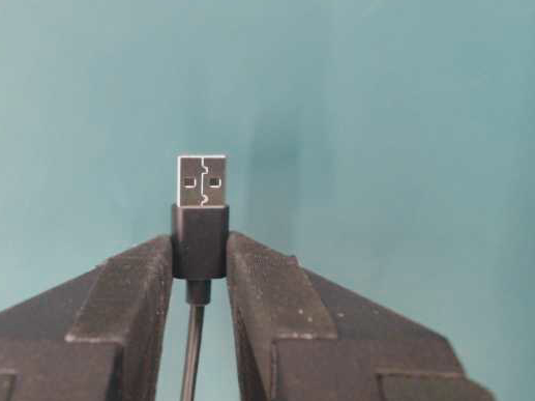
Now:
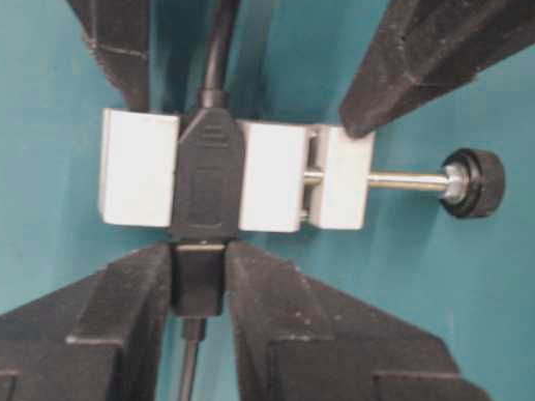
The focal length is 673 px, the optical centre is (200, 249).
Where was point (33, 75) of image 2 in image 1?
out of view
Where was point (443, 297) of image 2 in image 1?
out of view
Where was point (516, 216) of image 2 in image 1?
out of view
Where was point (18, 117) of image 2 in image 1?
out of view
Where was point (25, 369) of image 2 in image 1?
on the gripper
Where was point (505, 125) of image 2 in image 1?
out of view
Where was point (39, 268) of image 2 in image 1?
out of view
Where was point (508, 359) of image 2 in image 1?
out of view
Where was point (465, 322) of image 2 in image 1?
out of view
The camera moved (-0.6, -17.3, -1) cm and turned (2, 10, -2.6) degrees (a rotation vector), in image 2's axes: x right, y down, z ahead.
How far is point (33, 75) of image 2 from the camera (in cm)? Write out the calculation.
Same point in image 1: out of view, so can't triangulate
Depth by eye ≈ 15.6 cm
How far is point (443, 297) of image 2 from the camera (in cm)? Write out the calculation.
Same point in image 1: out of view, so can't triangulate
Depth by eye ≈ 19.4 cm
